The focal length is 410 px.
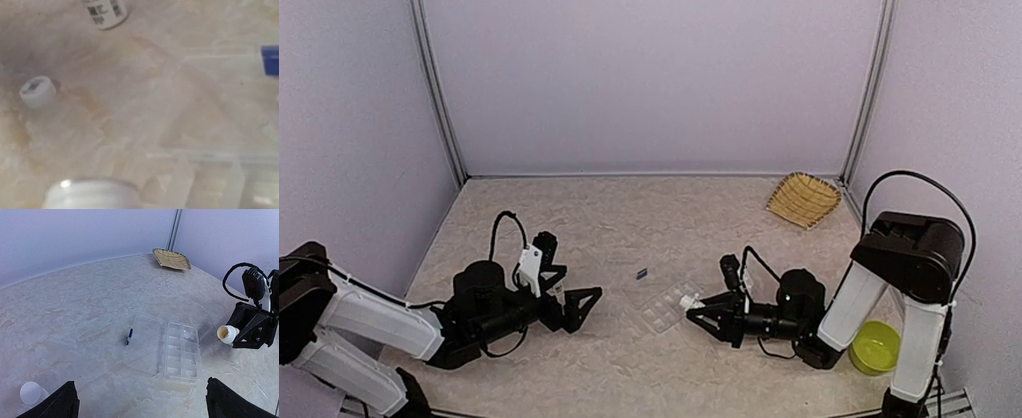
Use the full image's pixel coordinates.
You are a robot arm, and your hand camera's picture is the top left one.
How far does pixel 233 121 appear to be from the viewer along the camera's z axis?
221 mm

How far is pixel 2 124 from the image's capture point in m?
0.29

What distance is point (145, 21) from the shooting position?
13.25 inches

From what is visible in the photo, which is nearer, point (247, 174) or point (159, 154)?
point (247, 174)

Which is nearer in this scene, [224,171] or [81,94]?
[224,171]

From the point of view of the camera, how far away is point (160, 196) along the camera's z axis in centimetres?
20.0

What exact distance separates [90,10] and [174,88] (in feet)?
0.40

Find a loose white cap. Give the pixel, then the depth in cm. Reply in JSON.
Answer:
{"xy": [37, 90], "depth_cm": 29.3}

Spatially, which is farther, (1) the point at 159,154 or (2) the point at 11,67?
(2) the point at 11,67

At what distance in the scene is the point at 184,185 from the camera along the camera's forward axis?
201 mm

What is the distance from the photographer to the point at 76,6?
41.2 centimetres

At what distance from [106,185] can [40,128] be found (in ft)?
0.65

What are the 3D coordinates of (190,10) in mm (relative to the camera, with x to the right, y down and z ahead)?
(41, -75, 325)

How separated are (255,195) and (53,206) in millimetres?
120

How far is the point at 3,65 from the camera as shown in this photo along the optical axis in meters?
0.37

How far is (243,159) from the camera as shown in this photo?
19.9 centimetres

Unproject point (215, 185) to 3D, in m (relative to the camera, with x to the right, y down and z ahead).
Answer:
(0.036, 0.038, 0.194)

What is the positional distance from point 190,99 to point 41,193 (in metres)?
0.10
